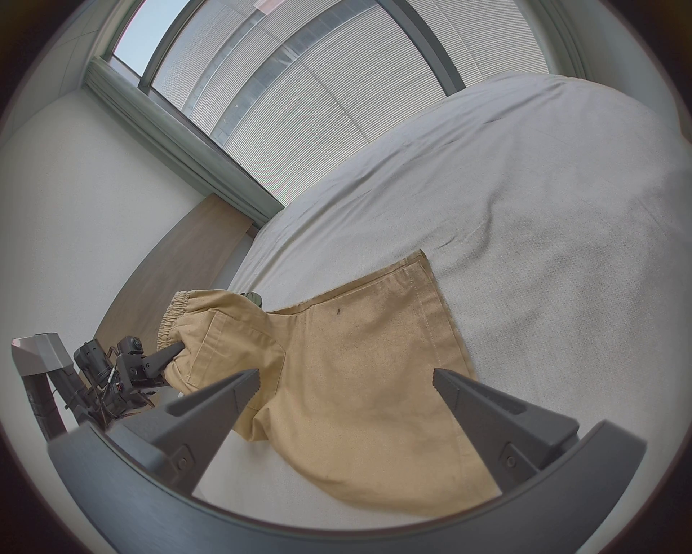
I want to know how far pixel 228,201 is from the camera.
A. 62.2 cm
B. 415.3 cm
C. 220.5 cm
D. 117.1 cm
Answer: D. 117.1 cm
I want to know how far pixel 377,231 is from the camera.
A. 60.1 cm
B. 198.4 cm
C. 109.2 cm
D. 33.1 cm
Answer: D. 33.1 cm
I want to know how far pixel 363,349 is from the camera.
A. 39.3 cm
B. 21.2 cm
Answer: B. 21.2 cm
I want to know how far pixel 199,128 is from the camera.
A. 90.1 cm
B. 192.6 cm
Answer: A. 90.1 cm
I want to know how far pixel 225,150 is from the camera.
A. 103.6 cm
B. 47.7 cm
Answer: A. 103.6 cm
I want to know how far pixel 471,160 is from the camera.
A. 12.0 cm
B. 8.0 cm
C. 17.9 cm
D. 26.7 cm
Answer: D. 26.7 cm
